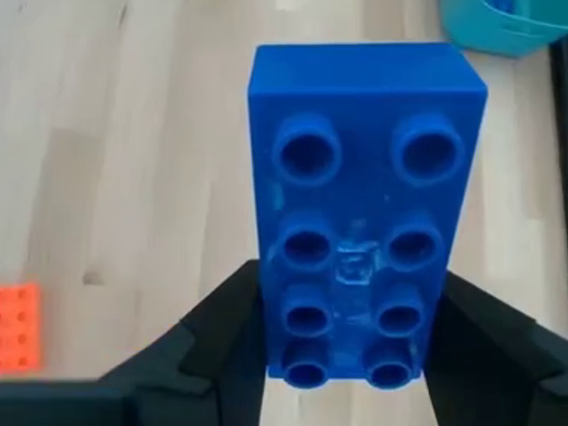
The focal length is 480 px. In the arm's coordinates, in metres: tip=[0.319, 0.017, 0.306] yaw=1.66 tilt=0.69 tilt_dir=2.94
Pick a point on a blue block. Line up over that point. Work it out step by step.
Blue block: pixel (367, 109)
Where the gripper would land: (328, 293)
Gap right in the picture ≈ -0.010 m, ignoring height (the point only appears right of the landing spot because of the viewpoint)
Gap up in the picture ≈ 0.018 m
Picture right, in the arm's axes = (cos(yaw), sin(yaw)) = (cos(1.66), sin(1.66)) = (-0.089, 0.996)
Picture up, in the arm's axes = (-sin(yaw), cos(yaw)) = (-0.996, -0.089)
Move = gap right * picture right + gap up * picture up = -0.010 * (-0.089, 0.996) + 0.018 * (-0.996, -0.089) = (-0.017, -0.012) m
Goal = tip + move = (0.319, 0.017) + (-0.017, -0.012) = (0.302, 0.005) m
Distance to move = sqrt((-0.017)^2 + (-0.012)^2) = 0.021 m
Lined up before moving (within 0.02 m)? 0.021 >= 0.02, so no
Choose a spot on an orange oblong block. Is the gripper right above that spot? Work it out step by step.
Orange oblong block: pixel (14, 319)
Where the gripper would land: (328, 293)
Gap right in the picture ≈ -0.144 m
Gap up in the picture ≈ 0.013 m, ignoring height (the point only appears below the landing spot because of the viewpoint)
Picture right, in the arm's axes = (cos(yaw), sin(yaw)) = (cos(1.66), sin(1.66)) = (-0.089, 0.996)
Picture up, in the arm's axes = (-sin(yaw), cos(yaw)) = (-0.996, -0.089)
Move = gap right * picture right + gap up * picture up = -0.144 * (-0.089, 0.996) + 0.013 * (-0.996, -0.089) = (0.000, -0.145) m
Goal = tip + move = (0.319, 0.017) + (0.000, -0.145) = (0.319, -0.128) m
Distance to move = sqrt(0.000^2 + (-0.145)^2) = 0.145 m
Lined up (within 0.02 m)? 0.145 >= 0.02, so no
